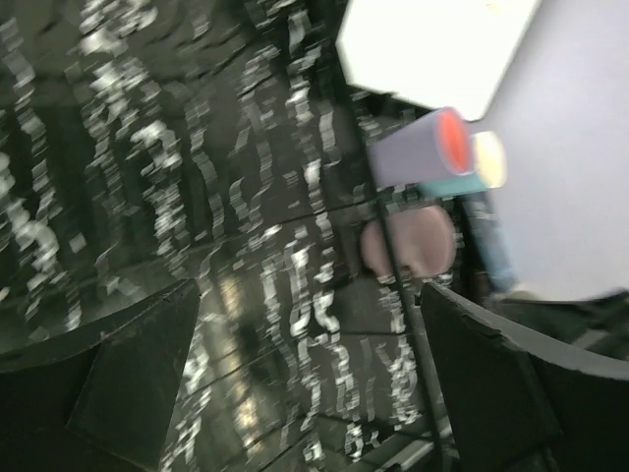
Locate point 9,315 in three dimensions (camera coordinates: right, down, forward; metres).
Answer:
(-0.212, 0.052, 0.262)

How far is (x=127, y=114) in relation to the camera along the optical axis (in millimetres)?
331

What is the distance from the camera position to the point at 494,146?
0.56 metres

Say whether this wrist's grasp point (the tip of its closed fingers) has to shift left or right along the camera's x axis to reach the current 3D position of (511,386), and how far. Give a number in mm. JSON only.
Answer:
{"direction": "right", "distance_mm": 45}

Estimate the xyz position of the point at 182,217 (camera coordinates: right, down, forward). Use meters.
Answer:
(-0.123, -0.020, 0.353)

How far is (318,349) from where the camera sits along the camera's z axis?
1.452ft

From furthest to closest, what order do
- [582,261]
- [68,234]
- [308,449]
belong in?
1. [582,261]
2. [308,449]
3. [68,234]

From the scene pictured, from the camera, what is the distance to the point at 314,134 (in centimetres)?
48.1

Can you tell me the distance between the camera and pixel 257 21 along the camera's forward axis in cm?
44.0

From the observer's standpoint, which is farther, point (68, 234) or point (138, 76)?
point (138, 76)

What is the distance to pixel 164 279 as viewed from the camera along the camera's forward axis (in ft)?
1.10

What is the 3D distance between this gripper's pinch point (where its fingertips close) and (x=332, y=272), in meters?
0.32

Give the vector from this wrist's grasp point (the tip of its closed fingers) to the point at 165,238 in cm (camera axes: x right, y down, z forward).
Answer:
(-13.2, -2.0, 19.1)

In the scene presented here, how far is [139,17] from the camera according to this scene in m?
0.35

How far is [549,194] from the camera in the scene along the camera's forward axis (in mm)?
700

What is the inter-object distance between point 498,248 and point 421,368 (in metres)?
0.30

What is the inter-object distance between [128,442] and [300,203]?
371 mm

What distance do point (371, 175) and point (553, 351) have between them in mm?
465

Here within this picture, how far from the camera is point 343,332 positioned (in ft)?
1.55

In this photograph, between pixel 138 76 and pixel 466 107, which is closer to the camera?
pixel 138 76

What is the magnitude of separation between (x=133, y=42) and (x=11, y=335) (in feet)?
0.85

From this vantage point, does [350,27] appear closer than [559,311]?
No

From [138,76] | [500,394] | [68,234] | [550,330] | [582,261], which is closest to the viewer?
[500,394]

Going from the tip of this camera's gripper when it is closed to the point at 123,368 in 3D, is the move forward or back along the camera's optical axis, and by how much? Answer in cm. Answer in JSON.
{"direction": "back", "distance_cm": 6.0}

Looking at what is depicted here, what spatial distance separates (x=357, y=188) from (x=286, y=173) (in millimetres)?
120

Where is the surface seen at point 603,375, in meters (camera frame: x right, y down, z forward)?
(0.047, 0.022, 0.061)

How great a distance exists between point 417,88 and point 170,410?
1.895 ft
